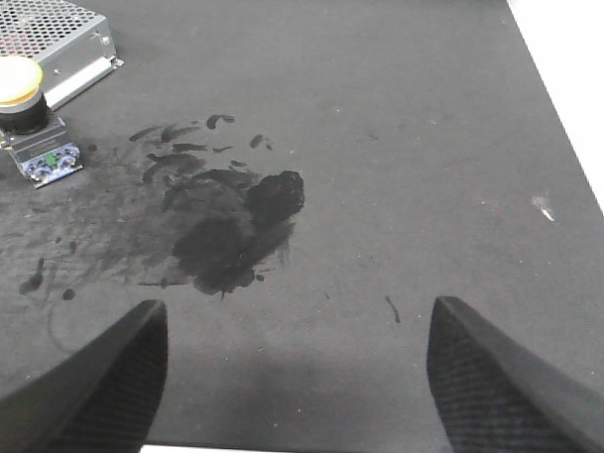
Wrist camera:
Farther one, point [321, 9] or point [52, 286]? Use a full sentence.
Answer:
Of point [321, 9] and point [52, 286], the camera is farther from point [321, 9].
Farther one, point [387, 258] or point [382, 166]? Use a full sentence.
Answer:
Of point [387, 258] and point [382, 166], the camera is farther from point [382, 166].
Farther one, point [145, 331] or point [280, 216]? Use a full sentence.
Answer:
Of point [145, 331] and point [280, 216], the camera is farther from point [280, 216].
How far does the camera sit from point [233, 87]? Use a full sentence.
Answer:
The depth of point [233, 87] is 399 millimeters.
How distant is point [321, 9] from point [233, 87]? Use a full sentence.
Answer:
Point [233, 87] and point [321, 9] sit about 150 millimeters from each other.
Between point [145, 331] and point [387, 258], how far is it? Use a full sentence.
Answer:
The actual distance between point [387, 258] and point [145, 331] is close to 219 millimeters.
